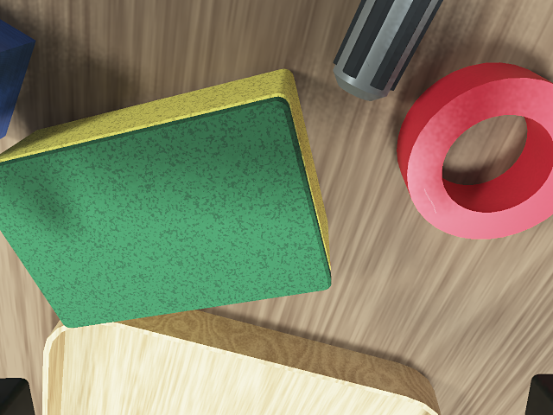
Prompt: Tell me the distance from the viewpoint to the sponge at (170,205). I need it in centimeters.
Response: It's about 12.4 centimeters away.

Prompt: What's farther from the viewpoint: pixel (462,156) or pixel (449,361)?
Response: It's pixel (449,361).

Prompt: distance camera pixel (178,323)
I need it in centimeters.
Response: It's about 18.6 centimeters away.

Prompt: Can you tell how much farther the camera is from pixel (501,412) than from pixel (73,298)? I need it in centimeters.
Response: My estimate is 7.1 centimeters.

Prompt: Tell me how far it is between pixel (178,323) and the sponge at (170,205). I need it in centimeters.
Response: About 8.0 centimeters.

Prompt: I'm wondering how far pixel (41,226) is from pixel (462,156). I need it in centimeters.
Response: Approximately 13.7 centimeters.

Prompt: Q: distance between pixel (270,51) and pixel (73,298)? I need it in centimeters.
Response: Estimated: 10.3 centimeters.

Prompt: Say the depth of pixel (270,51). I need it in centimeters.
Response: I'd say 13.7 centimeters.

